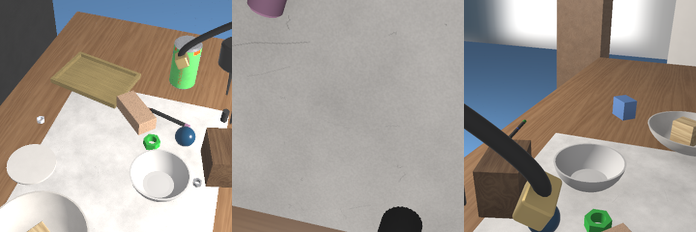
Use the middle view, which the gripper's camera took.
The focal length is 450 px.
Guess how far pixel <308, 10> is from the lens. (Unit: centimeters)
13.9 centimeters.

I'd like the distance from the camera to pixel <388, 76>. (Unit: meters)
0.141 meters.

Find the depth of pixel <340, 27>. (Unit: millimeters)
138 millimeters.

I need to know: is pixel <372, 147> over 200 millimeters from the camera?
No.

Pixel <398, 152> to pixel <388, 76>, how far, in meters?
0.028 meters.

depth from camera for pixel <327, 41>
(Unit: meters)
0.141 meters.

